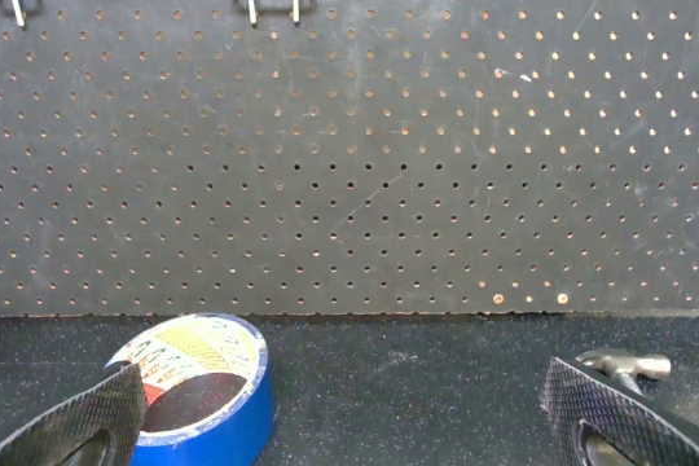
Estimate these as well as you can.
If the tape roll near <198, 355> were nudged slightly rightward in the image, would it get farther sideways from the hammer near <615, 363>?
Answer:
No.
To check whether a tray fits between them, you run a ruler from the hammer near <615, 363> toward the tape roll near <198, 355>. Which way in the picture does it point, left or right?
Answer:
Left.
